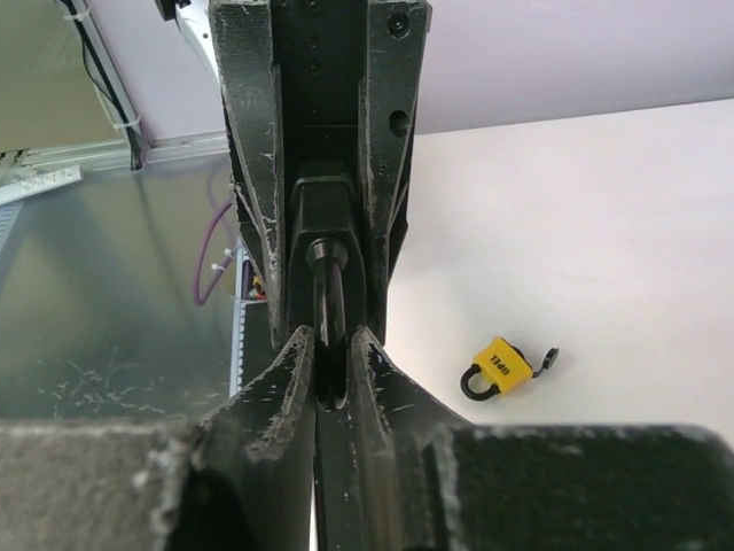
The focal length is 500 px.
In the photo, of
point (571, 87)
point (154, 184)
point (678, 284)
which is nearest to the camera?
point (678, 284)

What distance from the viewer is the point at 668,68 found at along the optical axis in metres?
0.815

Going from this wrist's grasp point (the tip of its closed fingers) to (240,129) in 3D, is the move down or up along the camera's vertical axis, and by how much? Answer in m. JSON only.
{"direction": "up", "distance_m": 0.070}

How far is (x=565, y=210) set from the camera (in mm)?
641

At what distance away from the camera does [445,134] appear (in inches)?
29.63

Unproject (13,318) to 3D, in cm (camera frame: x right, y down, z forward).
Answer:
(-42.7, 5.2, 56.4)

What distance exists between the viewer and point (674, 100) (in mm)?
863

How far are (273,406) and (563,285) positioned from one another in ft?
1.753

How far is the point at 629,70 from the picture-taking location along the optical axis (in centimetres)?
80.7

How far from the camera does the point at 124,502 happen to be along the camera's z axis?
0.032 metres

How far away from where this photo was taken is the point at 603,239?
0.607m

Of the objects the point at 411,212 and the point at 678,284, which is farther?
the point at 411,212

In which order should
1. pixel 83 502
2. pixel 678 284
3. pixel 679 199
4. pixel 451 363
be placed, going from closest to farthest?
pixel 83 502, pixel 451 363, pixel 678 284, pixel 679 199

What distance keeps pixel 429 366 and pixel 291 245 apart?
1.215 ft

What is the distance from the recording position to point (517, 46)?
75.1cm

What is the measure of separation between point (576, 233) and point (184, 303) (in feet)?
1.572

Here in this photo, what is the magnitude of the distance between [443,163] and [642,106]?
41.0 cm

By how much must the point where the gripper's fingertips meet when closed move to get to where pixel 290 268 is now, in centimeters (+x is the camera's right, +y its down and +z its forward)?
(-1.4, -2.0, 0.9)

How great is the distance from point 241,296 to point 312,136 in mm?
411

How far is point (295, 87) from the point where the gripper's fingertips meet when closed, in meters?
0.096

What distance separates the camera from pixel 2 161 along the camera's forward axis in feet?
2.528

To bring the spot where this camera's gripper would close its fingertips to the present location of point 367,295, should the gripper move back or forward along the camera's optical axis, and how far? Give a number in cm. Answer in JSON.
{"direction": "forward", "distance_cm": 2.7}

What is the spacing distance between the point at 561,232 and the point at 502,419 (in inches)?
10.31

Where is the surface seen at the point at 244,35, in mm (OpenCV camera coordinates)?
(-41, -81, 163)

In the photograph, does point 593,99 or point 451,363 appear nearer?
point 451,363

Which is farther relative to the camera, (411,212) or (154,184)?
(154,184)

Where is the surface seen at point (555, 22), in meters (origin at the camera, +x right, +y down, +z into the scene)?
(0.273, -0.367, 0.731)
